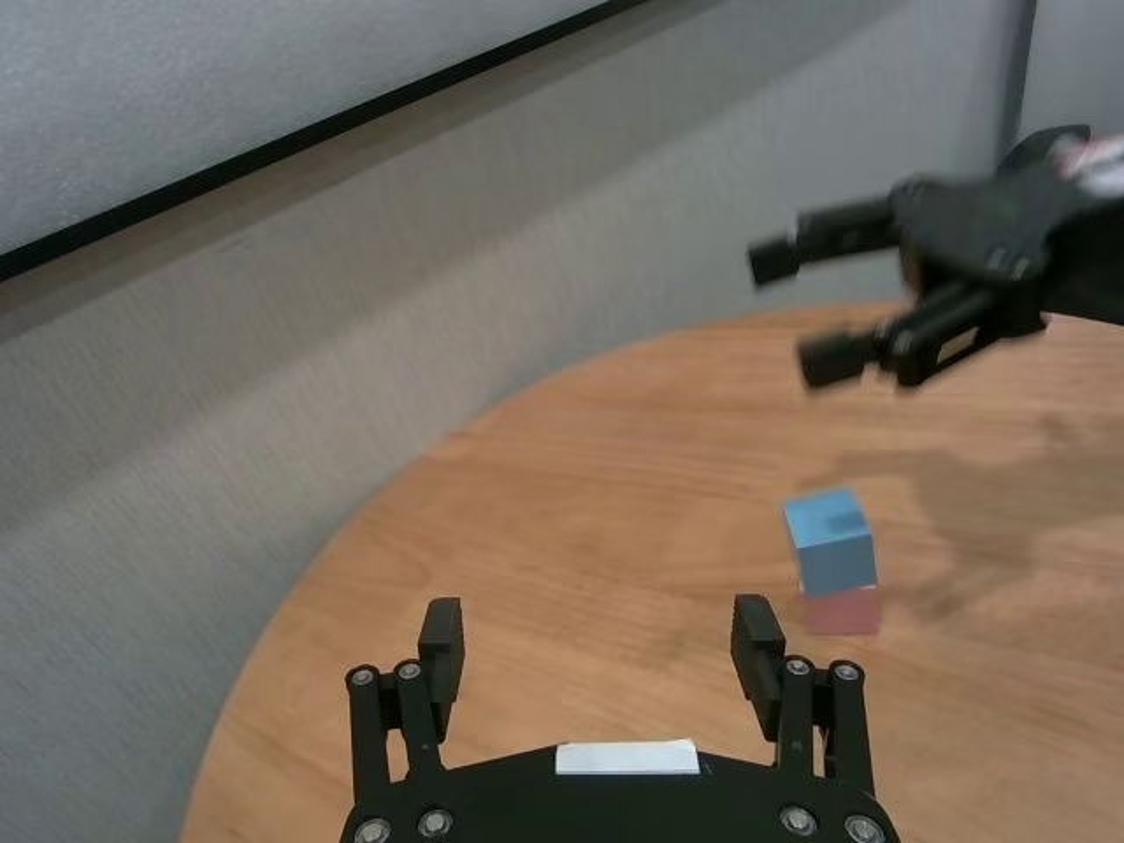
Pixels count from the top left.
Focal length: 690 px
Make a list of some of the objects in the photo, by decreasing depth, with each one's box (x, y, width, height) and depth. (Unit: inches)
red cube: [803, 587, 79, 49]; 11.7 in
blue cube: [785, 488, 93, 109]; 11.0 in

